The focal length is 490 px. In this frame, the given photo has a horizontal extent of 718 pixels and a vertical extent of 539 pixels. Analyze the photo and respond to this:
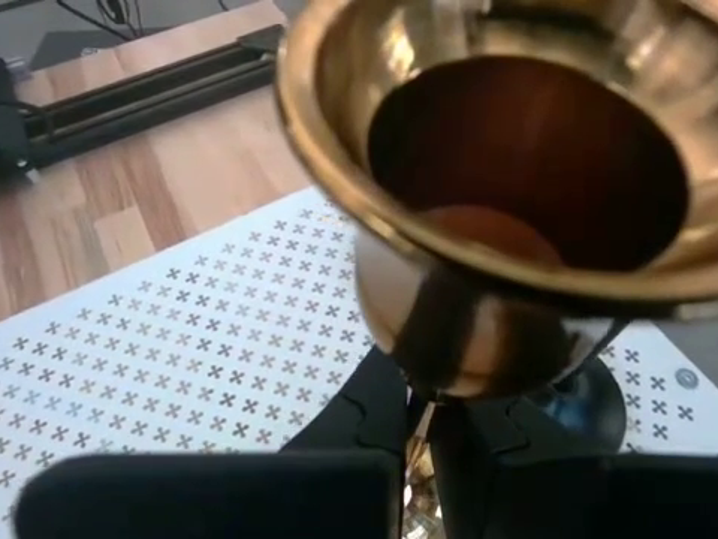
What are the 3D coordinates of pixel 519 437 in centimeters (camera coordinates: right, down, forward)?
(2.1, 2.2, 6.2)

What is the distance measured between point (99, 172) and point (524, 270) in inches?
22.76

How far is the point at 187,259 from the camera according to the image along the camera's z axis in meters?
0.271

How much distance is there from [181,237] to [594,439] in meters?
0.402

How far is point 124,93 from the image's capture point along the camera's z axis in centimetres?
57.7

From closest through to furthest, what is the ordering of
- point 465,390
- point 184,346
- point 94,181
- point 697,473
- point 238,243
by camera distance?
point 697,473 → point 465,390 → point 184,346 → point 238,243 → point 94,181

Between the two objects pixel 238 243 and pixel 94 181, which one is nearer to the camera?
pixel 238 243

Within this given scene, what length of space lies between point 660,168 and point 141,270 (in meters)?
0.256

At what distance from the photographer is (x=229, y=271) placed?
266 mm

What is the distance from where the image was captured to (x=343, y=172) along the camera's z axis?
0.158 ft

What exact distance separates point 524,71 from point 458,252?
0.168 ft

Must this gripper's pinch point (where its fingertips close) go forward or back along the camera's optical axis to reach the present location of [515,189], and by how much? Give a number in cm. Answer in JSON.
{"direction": "back", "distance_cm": 2.4}

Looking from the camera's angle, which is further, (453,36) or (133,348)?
(133,348)

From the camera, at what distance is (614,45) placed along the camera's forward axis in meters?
0.075

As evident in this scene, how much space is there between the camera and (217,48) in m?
0.615

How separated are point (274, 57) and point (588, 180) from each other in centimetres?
59.3

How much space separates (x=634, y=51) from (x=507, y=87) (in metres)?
0.019

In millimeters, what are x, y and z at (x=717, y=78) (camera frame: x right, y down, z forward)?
(52, -28, 69)

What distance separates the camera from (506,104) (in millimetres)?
82

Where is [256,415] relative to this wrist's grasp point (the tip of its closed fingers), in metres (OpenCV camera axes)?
(-0.060, 0.047, 0.114)

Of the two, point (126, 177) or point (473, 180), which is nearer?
point (473, 180)

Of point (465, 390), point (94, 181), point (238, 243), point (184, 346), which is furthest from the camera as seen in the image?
point (94, 181)

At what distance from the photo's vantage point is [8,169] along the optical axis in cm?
51.1

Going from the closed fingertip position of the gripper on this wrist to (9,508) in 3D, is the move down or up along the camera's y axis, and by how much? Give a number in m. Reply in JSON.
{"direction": "down", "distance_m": 0.081}

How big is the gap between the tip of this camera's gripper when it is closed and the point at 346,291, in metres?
0.149

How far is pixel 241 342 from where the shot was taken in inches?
9.56

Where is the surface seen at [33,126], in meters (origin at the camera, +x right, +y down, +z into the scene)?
(-0.360, -0.158, 0.544)
